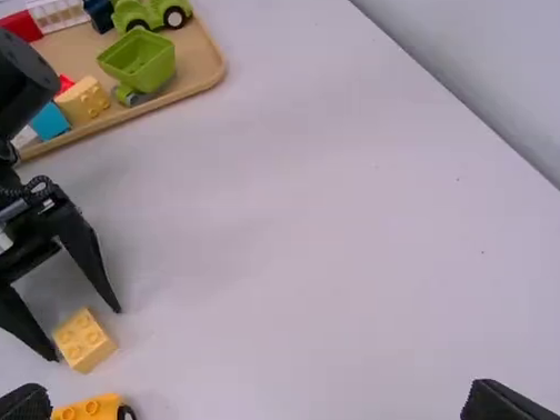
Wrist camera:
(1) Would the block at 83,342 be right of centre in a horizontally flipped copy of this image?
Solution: Yes
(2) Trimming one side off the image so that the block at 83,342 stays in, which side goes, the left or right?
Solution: Right
